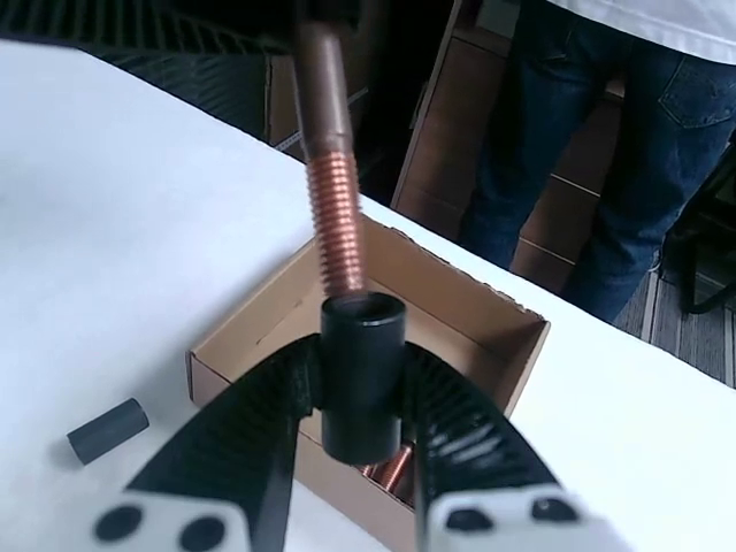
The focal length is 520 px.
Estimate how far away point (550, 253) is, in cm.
131.0
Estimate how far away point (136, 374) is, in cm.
29.7
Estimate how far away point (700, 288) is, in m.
1.70
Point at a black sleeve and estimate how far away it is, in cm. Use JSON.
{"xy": [362, 346], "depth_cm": 12.3}
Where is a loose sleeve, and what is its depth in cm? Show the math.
Location: (107, 429)
Edge pixels: (100, 416), (117, 446)
Apparent span = √((117 − 100)² + (446 − 416)²) = 34 px
Real span ≈ 1.8 cm
Distance = focal length × real span ÷ apparent span = 520 × 1.8 ÷ 34 = 27.5 cm
